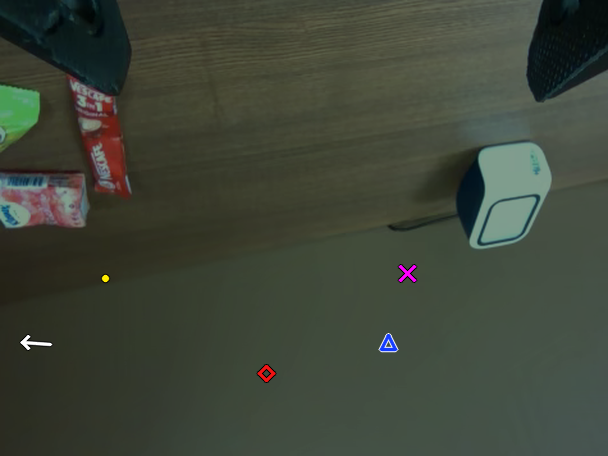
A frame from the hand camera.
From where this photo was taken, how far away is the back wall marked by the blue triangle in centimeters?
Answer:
It's roughly 56.7 centimetres from the lens.
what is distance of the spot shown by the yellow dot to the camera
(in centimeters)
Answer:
I'd estimate 62.4 centimetres.
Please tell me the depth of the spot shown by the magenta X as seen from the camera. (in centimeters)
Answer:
Its depth is about 61.1 centimetres.
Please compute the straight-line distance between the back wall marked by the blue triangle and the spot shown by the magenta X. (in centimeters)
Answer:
Just about 10.8 centimetres.
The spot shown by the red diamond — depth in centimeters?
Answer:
56.0 centimetres, roughly.
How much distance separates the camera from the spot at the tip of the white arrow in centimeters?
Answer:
60.6 centimetres or so.
